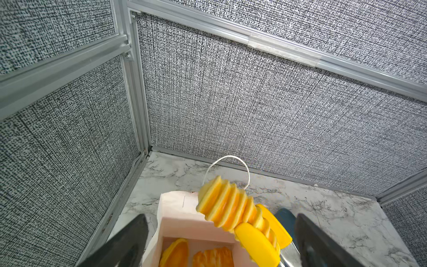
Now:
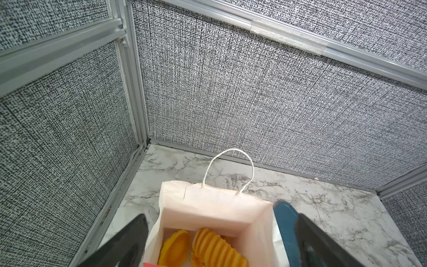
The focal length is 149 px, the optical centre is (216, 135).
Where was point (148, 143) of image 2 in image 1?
[149, 150]
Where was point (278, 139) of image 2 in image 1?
[277, 146]
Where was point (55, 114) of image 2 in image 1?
[64, 125]
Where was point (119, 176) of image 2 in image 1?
[120, 183]
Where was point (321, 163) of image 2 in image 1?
[320, 169]
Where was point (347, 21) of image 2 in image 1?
[339, 35]
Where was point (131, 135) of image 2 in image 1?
[133, 142]
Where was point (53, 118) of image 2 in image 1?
[61, 128]
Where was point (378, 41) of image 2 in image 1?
[369, 54]
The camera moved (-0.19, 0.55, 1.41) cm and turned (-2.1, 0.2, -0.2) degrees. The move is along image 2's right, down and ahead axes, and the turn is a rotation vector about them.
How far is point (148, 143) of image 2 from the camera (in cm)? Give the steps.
Match in image 1: (149, 150)
Lens distortion: small
Corrected for the turn = (149, 150) rotated by (2.1, -0.2, 0.2) degrees = (149, 144)
Disparity in x = 149 - 148 = 1 px, too small to triangulate
Estimated depth ≈ 63.9 cm
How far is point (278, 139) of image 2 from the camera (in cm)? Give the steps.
Match in image 1: (277, 146)
Lens distortion: small
Corrected for the turn = (277, 146) rotated by (2.1, -0.2, 0.2) degrees = (276, 141)
Disparity in x = 276 - 278 = -2 px, too small to triangulate
Estimated depth ≈ 60.4 cm
